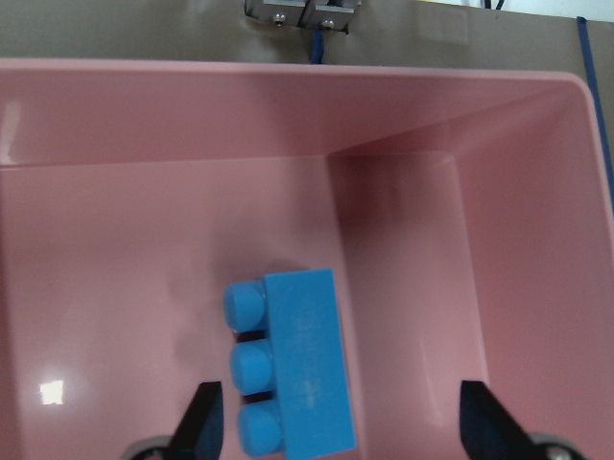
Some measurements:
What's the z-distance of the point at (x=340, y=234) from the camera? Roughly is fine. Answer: That's 29 cm.
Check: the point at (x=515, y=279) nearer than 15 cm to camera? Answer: no
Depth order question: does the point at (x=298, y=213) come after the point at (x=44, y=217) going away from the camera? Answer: yes
